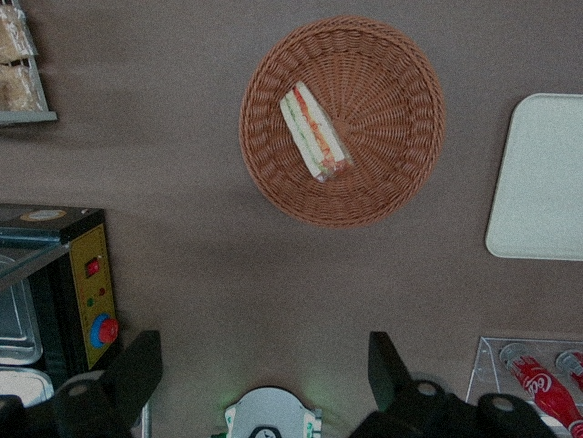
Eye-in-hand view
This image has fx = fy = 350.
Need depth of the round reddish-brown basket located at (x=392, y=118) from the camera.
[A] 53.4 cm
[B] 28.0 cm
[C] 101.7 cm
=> A
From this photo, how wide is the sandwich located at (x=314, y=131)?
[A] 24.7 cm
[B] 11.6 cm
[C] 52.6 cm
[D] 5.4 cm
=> D
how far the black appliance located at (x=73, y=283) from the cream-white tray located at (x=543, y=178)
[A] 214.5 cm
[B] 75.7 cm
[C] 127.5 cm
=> B
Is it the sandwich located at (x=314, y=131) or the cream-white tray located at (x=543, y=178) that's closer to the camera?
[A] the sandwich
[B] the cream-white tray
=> A
